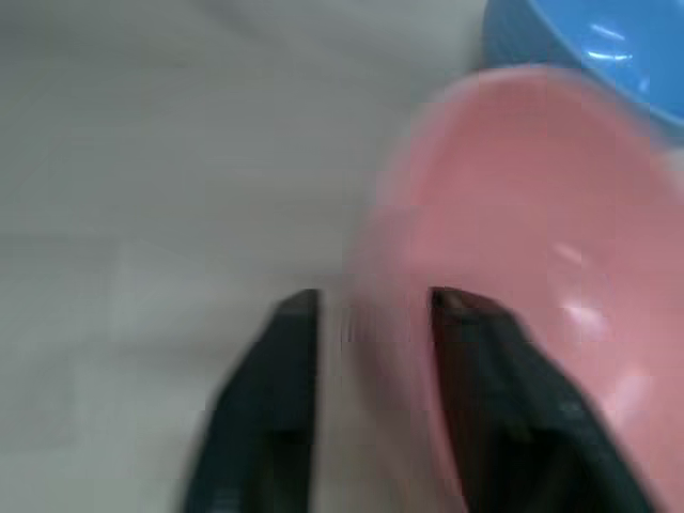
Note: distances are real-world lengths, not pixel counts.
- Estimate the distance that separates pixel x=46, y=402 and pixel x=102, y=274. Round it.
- 4 cm
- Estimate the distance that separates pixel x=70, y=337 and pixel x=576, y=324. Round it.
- 17 cm
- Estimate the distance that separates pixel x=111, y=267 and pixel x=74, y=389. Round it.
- 4 cm
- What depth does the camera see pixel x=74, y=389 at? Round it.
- 12 cm
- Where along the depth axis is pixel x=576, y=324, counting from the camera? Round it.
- 15 cm
